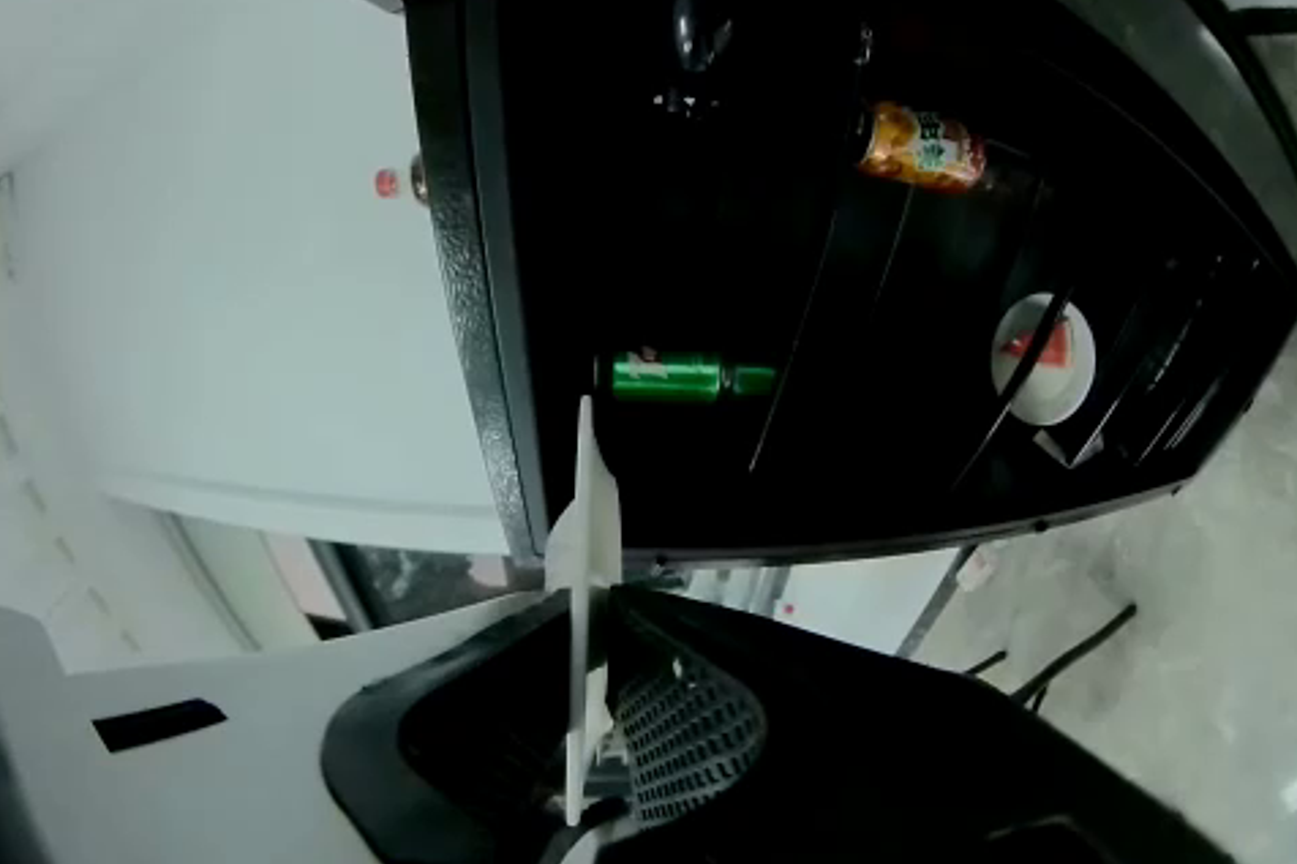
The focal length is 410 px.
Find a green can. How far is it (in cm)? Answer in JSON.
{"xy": [674, 377], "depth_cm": 34.7}
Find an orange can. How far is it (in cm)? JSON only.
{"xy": [922, 151], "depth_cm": 22.9}
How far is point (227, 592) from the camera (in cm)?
122.1
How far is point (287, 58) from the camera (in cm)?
35.6
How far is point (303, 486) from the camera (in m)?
0.712
